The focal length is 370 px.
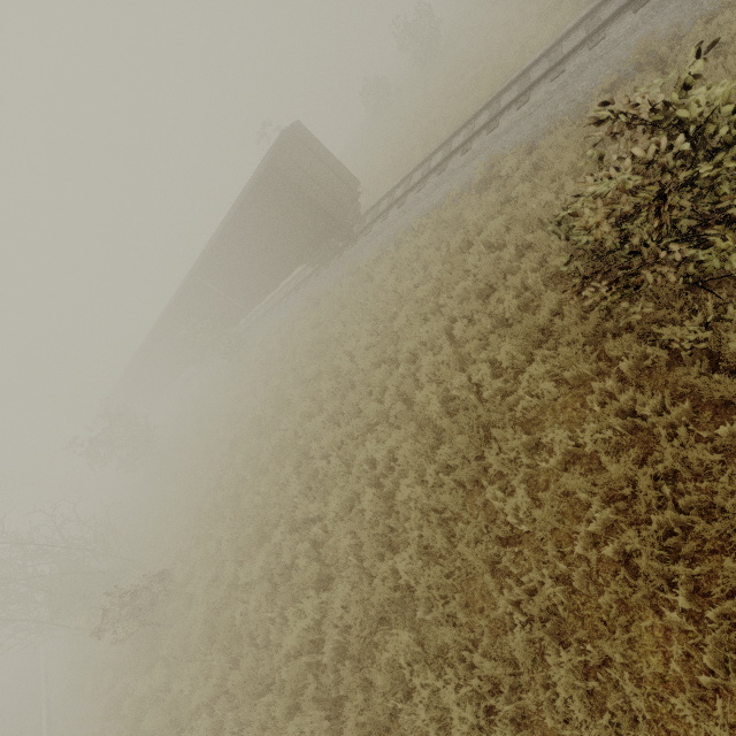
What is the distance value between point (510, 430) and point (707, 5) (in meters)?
10.0

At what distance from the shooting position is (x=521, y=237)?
8.52 meters

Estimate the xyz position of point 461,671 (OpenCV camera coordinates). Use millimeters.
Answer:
(1221, 3947, 4793)

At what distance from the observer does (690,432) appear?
451 centimetres

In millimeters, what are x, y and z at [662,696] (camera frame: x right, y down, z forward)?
(2885, 3212, 3600)

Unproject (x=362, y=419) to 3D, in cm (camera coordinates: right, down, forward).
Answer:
(-14, 136, 975)

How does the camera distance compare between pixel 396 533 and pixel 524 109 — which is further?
pixel 524 109

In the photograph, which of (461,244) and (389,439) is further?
(461,244)

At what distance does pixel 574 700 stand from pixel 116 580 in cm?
2074

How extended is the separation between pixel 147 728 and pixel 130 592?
13.5ft

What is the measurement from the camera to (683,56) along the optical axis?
7.43 metres

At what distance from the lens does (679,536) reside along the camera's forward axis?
3.95 m

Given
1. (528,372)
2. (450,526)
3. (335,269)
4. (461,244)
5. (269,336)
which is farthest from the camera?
(269,336)

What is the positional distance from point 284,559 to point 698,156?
385 inches

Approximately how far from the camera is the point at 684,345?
14.7 feet

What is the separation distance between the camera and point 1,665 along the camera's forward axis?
32562 millimetres

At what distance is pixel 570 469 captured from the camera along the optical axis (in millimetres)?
4996

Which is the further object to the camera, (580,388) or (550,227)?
(580,388)

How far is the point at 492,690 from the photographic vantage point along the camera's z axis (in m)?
4.67

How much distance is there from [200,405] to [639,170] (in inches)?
1058

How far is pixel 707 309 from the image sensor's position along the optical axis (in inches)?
188

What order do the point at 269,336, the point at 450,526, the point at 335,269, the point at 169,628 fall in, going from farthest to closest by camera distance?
the point at 269,336 → the point at 335,269 → the point at 169,628 → the point at 450,526

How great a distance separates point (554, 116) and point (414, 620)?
40.7ft
